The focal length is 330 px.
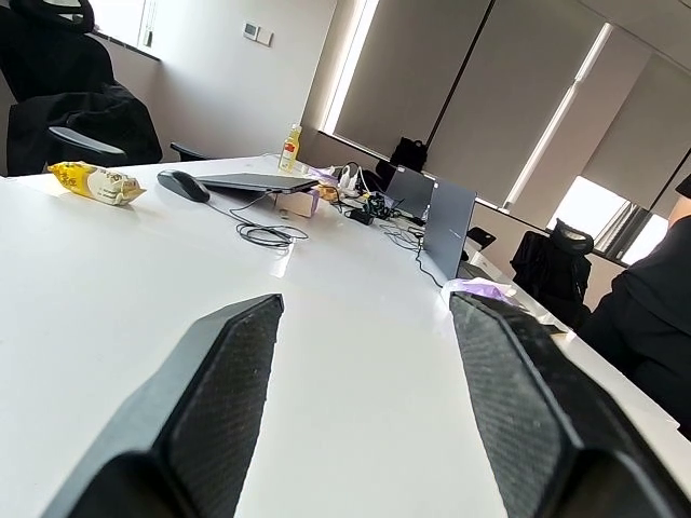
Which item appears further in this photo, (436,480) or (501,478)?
(436,480)

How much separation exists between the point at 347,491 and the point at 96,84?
1.75 m

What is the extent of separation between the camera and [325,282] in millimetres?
541

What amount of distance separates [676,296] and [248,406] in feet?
3.30

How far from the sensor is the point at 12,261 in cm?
29.4

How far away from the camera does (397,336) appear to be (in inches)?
18.72

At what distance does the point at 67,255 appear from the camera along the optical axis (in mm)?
335

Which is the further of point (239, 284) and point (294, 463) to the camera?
point (239, 284)

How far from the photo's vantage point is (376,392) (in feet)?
1.12

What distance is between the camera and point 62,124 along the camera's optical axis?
42.02 inches

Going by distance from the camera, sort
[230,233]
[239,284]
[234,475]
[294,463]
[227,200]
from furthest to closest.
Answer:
[227,200] → [230,233] → [239,284] → [294,463] → [234,475]

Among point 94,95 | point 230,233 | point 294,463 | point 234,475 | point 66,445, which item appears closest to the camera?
point 234,475

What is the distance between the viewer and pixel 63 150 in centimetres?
103.5

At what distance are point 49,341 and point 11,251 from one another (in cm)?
13.8

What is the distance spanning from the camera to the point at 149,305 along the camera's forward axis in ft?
1.05

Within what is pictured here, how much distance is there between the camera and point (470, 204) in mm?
787

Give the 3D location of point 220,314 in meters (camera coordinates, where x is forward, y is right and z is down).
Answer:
(0.079, -0.033, 0.008)

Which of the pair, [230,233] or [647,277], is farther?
[647,277]

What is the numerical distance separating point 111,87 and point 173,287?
4.665 feet

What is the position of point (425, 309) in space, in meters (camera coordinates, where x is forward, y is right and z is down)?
(0.623, 0.131, 0.054)

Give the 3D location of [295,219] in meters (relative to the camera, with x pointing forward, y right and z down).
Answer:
(0.813, -0.155, -0.153)

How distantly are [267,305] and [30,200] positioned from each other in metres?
0.49

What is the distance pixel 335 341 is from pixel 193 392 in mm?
345
